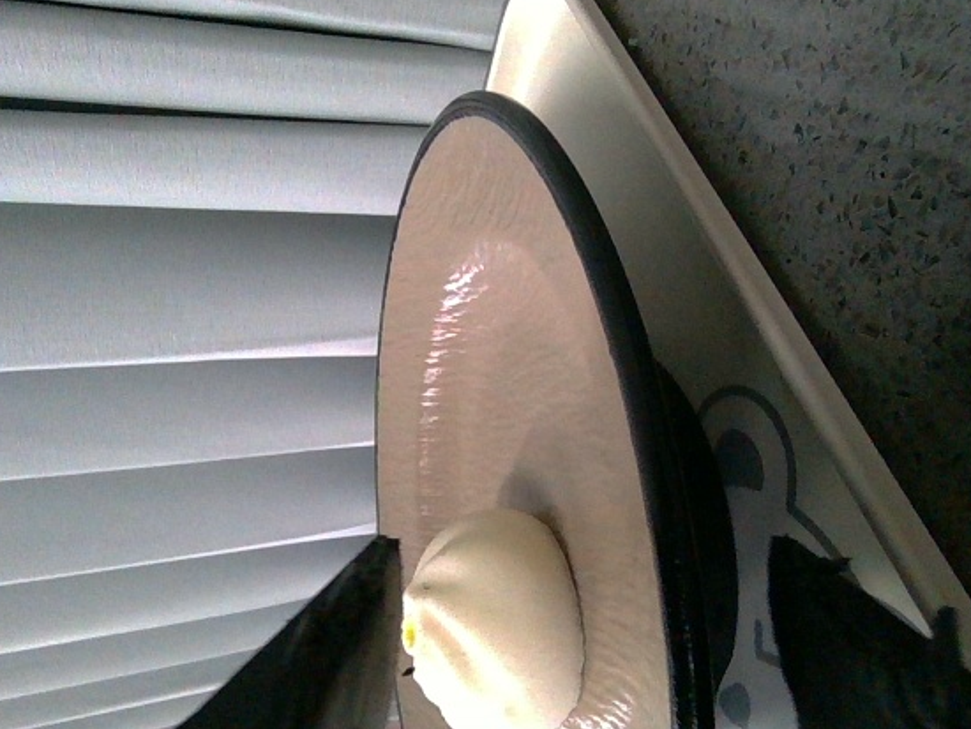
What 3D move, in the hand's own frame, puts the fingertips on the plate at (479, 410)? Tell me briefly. You'd move 20mm left, 54mm down and 130mm forward.
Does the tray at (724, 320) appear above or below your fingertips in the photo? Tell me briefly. In the photo, the tray at (724, 320) is above the fingertips.
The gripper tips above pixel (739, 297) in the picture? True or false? False.
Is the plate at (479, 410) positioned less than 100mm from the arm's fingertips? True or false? False.
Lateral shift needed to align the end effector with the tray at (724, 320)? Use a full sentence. Laterally, the tray at (724, 320) lies away from the gripper tips by 35mm right.
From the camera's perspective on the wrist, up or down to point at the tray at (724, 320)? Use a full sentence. Per the wrist feed, pointing the jaws at the tray at (724, 320) needs a move up.
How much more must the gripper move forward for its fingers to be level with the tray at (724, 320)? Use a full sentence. The approach-axis offset between the TCP and the tray at (724, 320) is 55mm.
